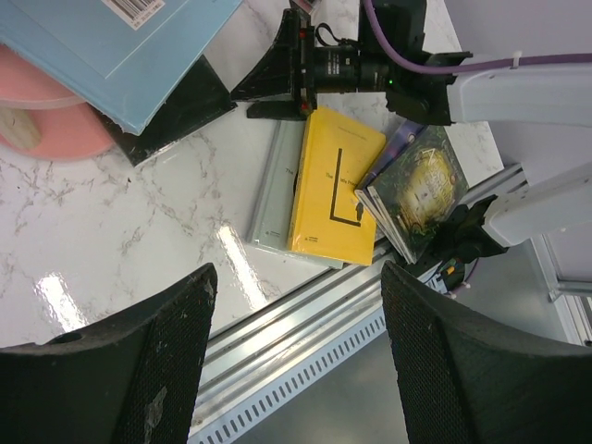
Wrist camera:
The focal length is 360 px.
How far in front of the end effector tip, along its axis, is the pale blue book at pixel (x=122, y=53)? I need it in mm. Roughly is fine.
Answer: 169mm
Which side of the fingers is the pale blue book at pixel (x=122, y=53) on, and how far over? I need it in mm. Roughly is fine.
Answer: 121mm to the left
